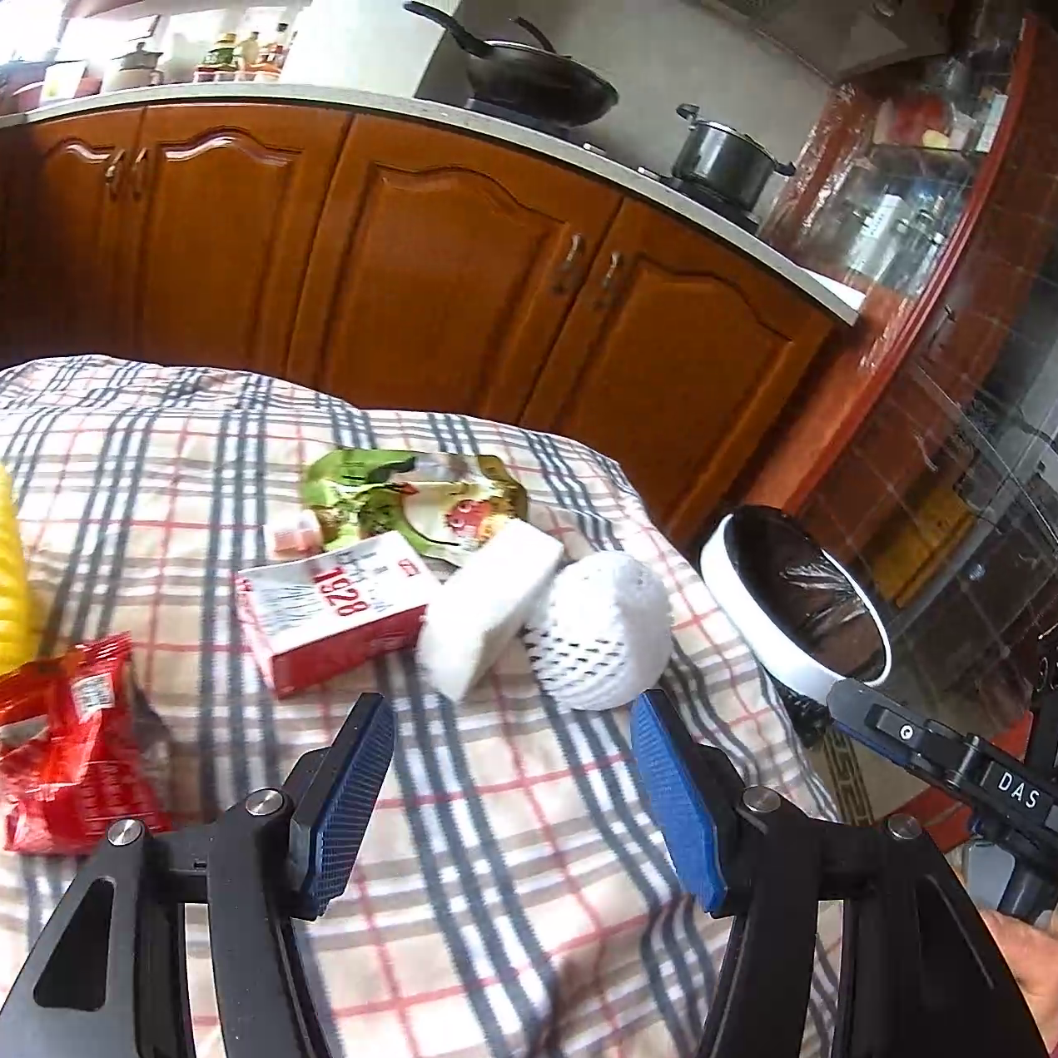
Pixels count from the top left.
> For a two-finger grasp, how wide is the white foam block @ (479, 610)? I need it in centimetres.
3 cm
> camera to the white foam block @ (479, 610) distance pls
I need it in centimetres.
19 cm
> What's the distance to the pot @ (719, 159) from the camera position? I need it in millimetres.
653 mm
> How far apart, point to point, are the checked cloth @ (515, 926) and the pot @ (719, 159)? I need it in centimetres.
105 cm
